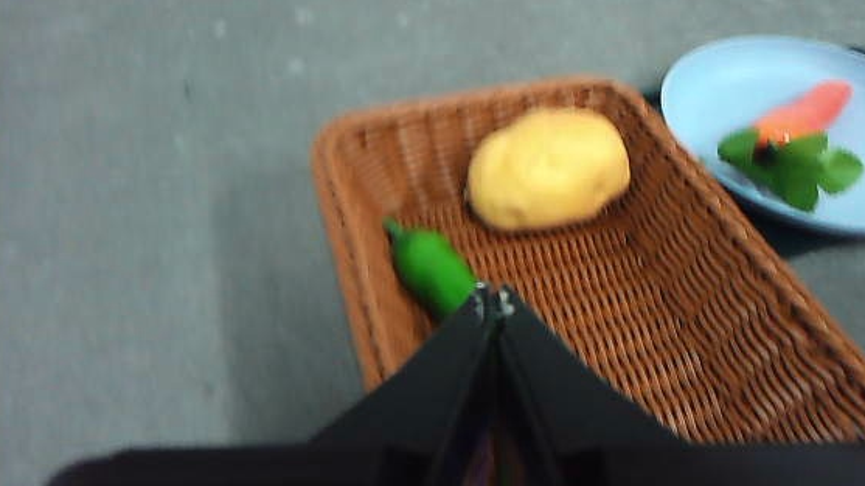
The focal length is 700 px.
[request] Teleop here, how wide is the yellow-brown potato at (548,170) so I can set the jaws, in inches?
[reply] About 3.4 inches across.
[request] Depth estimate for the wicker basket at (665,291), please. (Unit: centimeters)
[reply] Roughly 37.4 centimeters.
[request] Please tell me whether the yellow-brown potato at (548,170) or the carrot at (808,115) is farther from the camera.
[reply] Probably the carrot.
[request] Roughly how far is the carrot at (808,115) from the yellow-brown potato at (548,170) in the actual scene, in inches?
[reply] About 8.2 inches apart.
